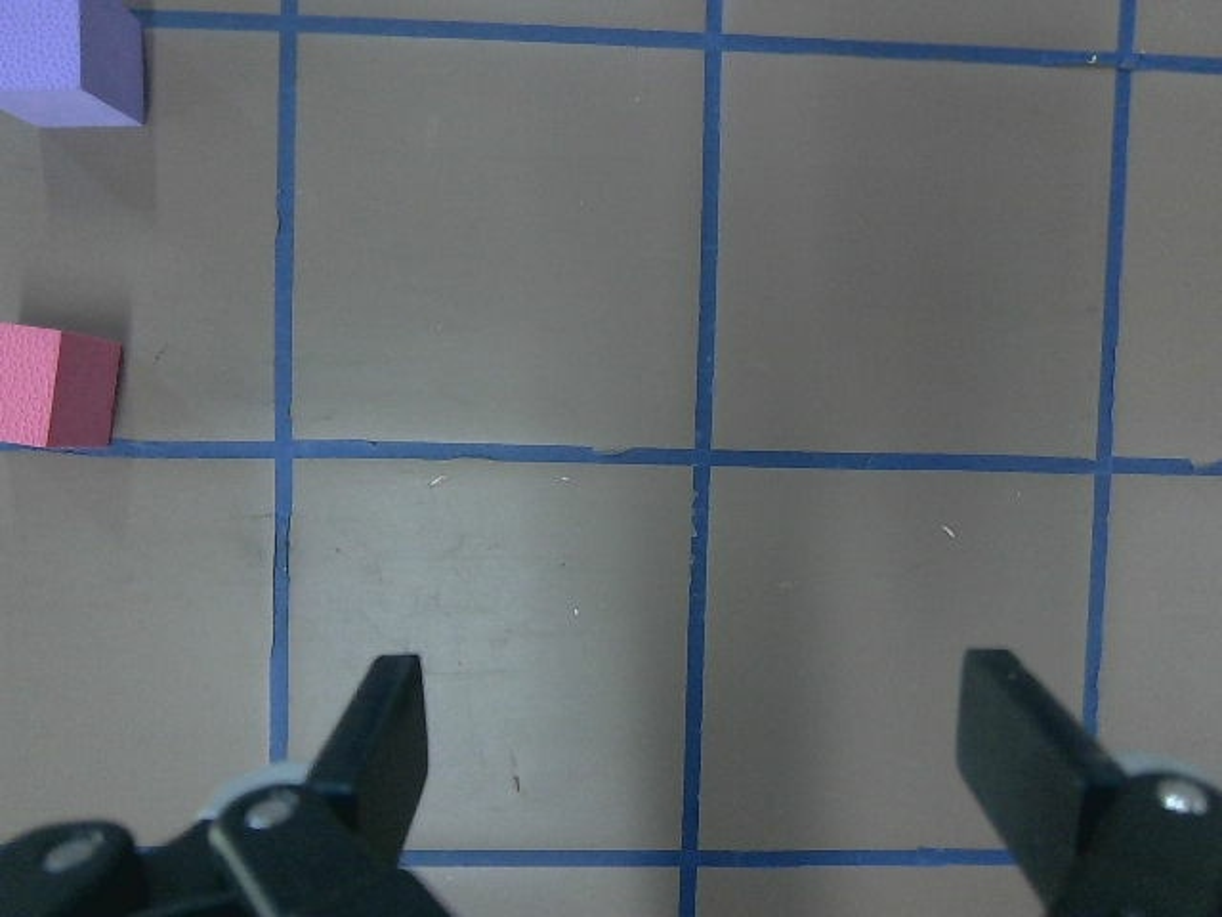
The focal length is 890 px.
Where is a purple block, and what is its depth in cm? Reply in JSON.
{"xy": [75, 63], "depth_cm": 43.9}
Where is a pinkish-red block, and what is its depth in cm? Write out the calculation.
Pixel: (58, 388)
Endpoints: (61, 331), (61, 447)
Size in pixels = 447 - 331 = 116 px
True size ≈ 6.0 cm
Distance = focal length * true size / size in pixels = 890 * 6.0 / 116 = 46.0 cm
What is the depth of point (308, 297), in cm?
50.5
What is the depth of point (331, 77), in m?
0.50
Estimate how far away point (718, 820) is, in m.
0.53
